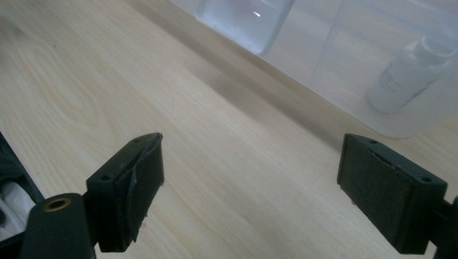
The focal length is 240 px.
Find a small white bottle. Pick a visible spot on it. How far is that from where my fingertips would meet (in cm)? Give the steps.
Where the fingertips would meet: at (247, 143), depth ≈ 11.2 cm
Small white bottle: at (405, 69), depth ≈ 16.0 cm
Ahead = object depth − fingertip depth = 16.0 − 11.2 = 4.8 cm
Right of the fingertips ≈ 11.2 cm
Down from the fingertips ≈ -4.8 cm
Total distance = √(ahead² + right² + down²) = √(4.8² + 11.2² + (-4.8)²) = 13.1 cm
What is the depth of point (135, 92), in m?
0.218
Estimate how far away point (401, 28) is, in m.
0.238
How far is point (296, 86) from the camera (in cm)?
21.1
